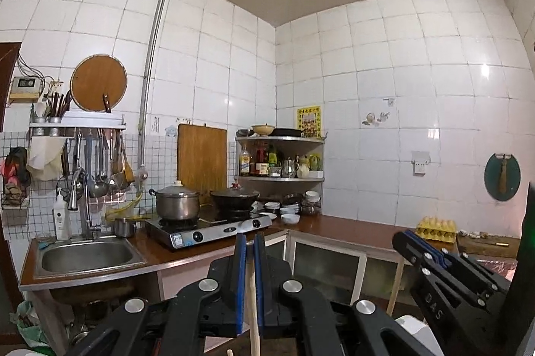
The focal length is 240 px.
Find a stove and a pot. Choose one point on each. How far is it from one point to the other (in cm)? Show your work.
Stove: pixel (207, 229), depth ≈ 116.3 cm
Pot: pixel (178, 203), depth ≈ 116.7 cm
Difference in the image plane ≈ 20.2 cm
Depth difference = 116.7 - 116.3 = 0.4 cm
Total distance = √(difference in the image plane² + depth difference²) = √(20.2² + 0.4²) = 20.2 cm
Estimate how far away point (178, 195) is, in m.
1.143
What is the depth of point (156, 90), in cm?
139.9
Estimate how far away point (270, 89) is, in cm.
222.2
